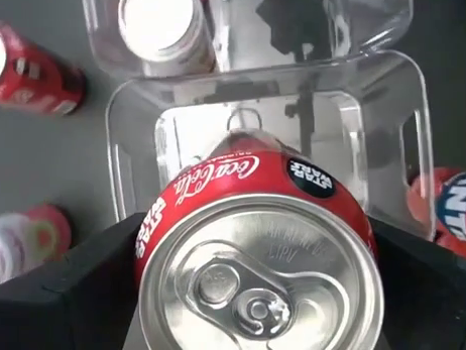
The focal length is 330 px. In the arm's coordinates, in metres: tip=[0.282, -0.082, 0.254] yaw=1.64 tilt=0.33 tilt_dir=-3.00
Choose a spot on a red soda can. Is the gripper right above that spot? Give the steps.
Red soda can: at (253, 240)
Spot straight below the gripper: (255, 228)
Error right in the image ≈ -0.003 m
Error up in the image ≈ 0.004 m
Image right, in the arm's axes = (cos(yaw), sin(yaw)) = (cos(1.64), sin(1.64)) = (-0.069, 0.998)
Image up, in the arm's axes = (-sin(yaw), cos(yaw)) = (-0.998, -0.069)
Move = error right · image right + error up · image up = -0.003 · (-0.069, 0.998) + 0.004 · (-0.998, -0.069) = (-0.004, -0.003) m
New position = tip + move = (0.282, -0.082) + (-0.004, -0.003) = (0.278, -0.085) m
Length of the move = √((-0.004)² + (-0.003)²) = 0.005 m
Lined up (within 0.02 m)? 0.005 < 0.02, so yes
